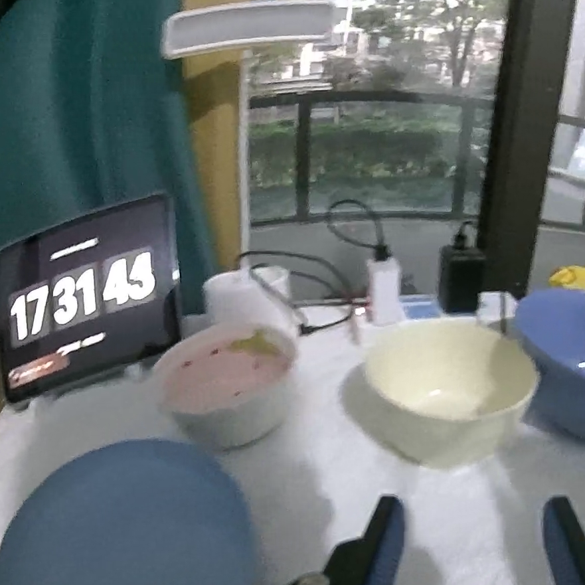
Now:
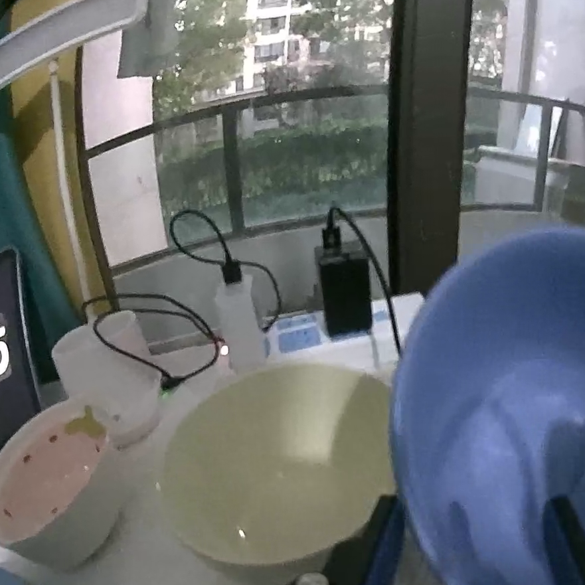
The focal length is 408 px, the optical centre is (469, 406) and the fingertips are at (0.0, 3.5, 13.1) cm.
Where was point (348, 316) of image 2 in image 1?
[462, 300]
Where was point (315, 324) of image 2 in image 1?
[431, 302]
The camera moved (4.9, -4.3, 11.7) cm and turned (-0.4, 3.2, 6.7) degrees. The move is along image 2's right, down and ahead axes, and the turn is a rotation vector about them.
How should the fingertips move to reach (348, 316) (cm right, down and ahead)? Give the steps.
Match in image 1: (462, 300)
Lens distortion: too large to triangulate
Depth ≈ 29.5 cm
Right of the camera ≈ -9.2 cm
Down from the camera ≈ -6.9 cm
Offset = (right, down, depth) − fingertips = (-9.2, -6.9, 29.5) − (0.0, 3.5, 13.1) = (-9.2, -10.4, 16.4) cm
Between the fingers? no
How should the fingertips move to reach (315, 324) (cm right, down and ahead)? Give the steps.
Match in image 1: (431, 302)
Lens distortion: too large to triangulate
Depth ≈ 31.7 cm
Right of the camera ≈ -12.8 cm
Down from the camera ≈ -6.8 cm
Offset = (right, down, depth) − fingertips = (-12.8, -6.8, 31.7) − (0.0, 3.5, 13.1) = (-12.8, -10.3, 18.6) cm
Between the fingers? no
